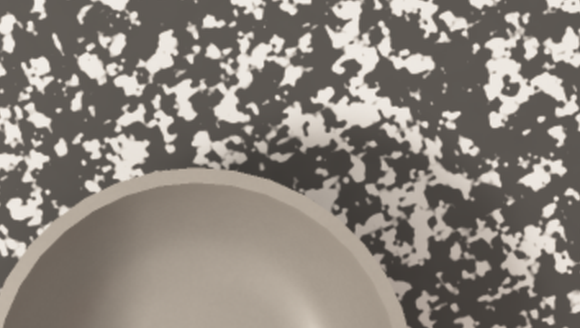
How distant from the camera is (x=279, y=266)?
0.453 meters

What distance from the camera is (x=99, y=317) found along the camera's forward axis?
1.494ft

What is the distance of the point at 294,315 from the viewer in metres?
0.456

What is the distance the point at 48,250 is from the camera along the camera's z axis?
0.430 m

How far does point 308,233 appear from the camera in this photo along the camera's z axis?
44.1 centimetres
